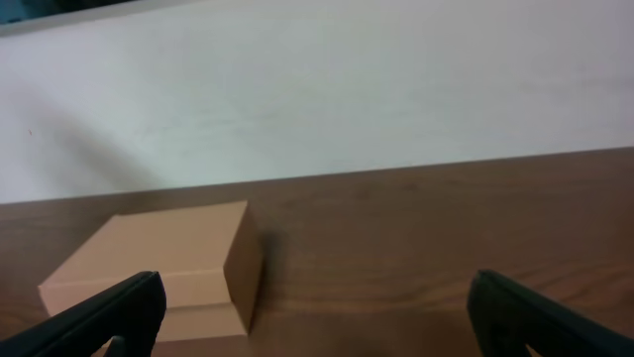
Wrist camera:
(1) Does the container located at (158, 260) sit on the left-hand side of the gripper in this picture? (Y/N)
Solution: Y
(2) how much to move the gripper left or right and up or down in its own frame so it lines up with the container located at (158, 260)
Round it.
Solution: It's 16 centimetres to the left and 15 centimetres down.
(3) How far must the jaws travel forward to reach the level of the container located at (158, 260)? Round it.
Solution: 20 centimetres in the pointing direction.
